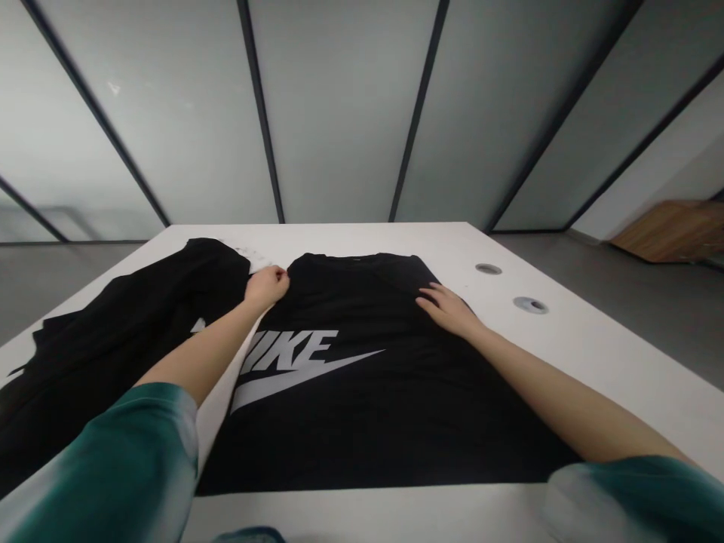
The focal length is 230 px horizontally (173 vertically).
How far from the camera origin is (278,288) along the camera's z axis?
1.442 feet

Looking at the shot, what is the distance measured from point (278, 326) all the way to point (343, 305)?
14.5cm

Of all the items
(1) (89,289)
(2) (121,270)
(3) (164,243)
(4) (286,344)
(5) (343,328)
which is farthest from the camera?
(3) (164,243)

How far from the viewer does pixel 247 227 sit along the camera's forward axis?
0.852m

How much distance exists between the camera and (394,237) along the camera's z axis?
2.851 feet

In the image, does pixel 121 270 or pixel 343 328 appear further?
pixel 121 270

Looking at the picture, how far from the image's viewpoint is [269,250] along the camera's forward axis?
720 mm

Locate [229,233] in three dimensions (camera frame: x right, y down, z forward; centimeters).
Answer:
(-49.2, -18.8, 81.5)

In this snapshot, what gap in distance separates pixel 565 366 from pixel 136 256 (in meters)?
1.099

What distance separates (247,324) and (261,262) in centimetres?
35.5

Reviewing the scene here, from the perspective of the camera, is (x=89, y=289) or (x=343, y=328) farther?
(x=89, y=289)

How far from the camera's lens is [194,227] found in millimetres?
861

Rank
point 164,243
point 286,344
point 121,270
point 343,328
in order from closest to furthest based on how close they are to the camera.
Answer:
point 286,344 → point 343,328 → point 121,270 → point 164,243

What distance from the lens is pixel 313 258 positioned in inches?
26.81

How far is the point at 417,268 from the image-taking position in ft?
2.208

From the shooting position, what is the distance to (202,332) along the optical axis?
30.1 centimetres

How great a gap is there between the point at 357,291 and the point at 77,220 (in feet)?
10.631

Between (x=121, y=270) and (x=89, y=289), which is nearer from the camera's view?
(x=89, y=289)

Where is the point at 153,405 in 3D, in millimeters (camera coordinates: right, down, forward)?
(-201, 172, 201)

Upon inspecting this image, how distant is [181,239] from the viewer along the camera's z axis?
28.60 inches

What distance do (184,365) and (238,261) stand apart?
0.410 metres

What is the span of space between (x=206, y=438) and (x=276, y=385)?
0.109 m

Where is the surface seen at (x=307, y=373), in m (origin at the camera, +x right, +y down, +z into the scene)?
(-0.089, 0.214, 0.363)
